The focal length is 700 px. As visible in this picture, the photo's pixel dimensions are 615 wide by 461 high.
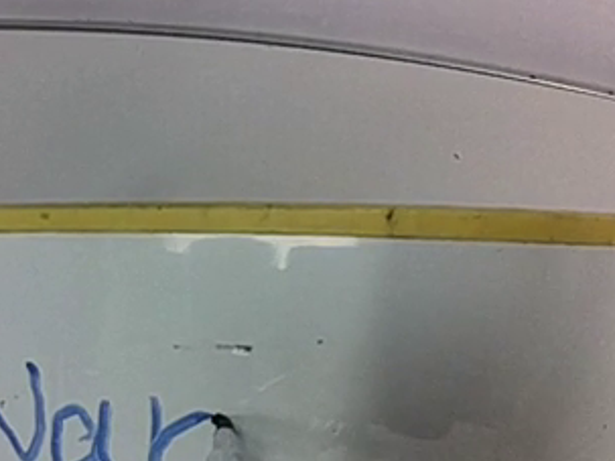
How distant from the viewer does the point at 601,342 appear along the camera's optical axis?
0.128 meters

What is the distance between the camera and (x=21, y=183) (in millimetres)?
465

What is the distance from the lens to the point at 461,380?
0.133 meters

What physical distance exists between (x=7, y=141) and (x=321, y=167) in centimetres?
24.6

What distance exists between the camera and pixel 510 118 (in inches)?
18.51

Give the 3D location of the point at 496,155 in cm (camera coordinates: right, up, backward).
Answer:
(12.3, 5.0, -44.5)

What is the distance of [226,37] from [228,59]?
0.092 m

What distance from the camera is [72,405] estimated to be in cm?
14.6

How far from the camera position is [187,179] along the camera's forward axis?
17.71 inches

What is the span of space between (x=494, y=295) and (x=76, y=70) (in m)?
0.514

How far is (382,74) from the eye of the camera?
519 mm

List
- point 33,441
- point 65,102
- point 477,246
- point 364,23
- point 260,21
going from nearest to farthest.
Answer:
point 477,246, point 33,441, point 65,102, point 364,23, point 260,21

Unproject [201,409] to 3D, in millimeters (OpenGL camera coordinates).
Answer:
(-22, -37, -142)

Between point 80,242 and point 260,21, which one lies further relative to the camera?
point 260,21

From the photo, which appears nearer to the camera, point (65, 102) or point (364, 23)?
point (65, 102)

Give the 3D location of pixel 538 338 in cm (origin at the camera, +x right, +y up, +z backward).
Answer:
(4.5, -2.0, -13.0)

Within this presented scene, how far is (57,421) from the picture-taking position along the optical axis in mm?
148

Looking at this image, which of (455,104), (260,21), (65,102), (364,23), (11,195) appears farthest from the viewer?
(260,21)

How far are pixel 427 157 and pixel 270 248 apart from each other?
0.330 meters

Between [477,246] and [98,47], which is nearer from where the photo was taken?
[477,246]

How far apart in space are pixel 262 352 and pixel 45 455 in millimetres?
60

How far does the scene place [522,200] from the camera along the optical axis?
0.414 metres

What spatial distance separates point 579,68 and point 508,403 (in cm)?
45.7
